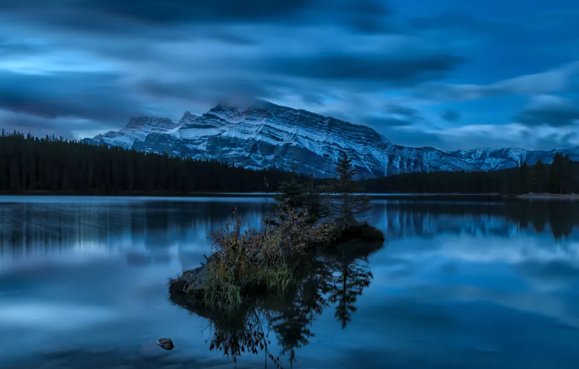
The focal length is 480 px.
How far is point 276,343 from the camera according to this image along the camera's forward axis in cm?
916

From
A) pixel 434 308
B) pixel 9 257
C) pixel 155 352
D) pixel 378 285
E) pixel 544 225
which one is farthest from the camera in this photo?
pixel 544 225

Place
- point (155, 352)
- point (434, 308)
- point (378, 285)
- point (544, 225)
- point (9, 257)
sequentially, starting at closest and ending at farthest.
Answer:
point (155, 352)
point (434, 308)
point (378, 285)
point (9, 257)
point (544, 225)

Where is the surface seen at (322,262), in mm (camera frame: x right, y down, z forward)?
(1375, 3269, 19951)

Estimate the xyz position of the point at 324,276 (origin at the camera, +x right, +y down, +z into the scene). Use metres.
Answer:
(1.19, 3.21, 16.67)

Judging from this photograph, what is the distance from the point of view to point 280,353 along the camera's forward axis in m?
8.58

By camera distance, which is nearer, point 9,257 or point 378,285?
point 378,285

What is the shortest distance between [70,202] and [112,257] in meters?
63.7

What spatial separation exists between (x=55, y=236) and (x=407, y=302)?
70.0 ft

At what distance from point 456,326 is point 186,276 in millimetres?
7523

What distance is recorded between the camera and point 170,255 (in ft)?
68.1

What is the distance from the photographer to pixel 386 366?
7.96 meters

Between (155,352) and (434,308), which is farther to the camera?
(434,308)

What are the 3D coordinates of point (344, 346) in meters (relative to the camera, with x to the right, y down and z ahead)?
(1.03, 3.06, 9.02)

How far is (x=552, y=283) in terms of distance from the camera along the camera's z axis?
16.3 m

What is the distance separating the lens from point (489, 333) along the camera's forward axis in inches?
401

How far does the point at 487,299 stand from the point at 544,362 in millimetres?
5397

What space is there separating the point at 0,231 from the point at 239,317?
2378 cm

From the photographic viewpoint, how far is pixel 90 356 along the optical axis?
8207 mm

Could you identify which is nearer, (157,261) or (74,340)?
(74,340)

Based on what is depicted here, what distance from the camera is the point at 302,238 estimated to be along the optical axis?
838 inches

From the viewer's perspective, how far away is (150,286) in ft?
47.2

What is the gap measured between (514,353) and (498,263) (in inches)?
500
